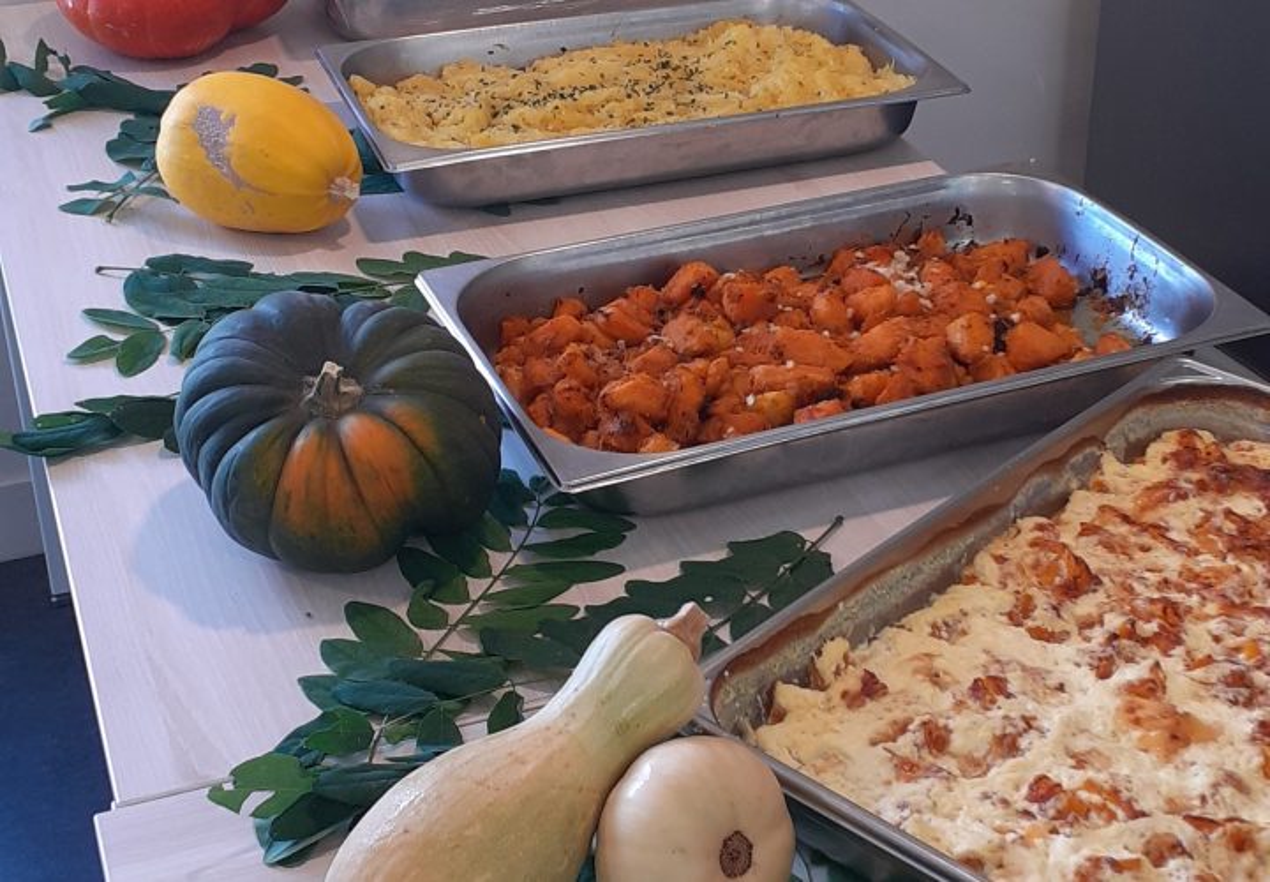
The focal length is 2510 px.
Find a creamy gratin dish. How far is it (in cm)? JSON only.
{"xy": [625, 89], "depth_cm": 220.5}
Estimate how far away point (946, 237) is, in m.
2.014
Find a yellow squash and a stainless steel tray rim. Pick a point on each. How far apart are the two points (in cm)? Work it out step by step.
Yellow squash: pixel (256, 154), depth: about 197.3 cm
Stainless steel tray rim: pixel (477, 154), depth: about 201.3 cm
Difference in the image plane: about 17.1 cm
Depth difference = 201.3 - 197.3 = 4.0 cm
Total distance = sqrt(difference in the image plane^2 + depth difference^2) = sqrt(17.1^2 + 4.0^2) = 17.6 cm
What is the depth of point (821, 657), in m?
1.526
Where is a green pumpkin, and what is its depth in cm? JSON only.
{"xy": [337, 429], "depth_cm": 162.5}
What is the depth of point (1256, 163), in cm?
277.3
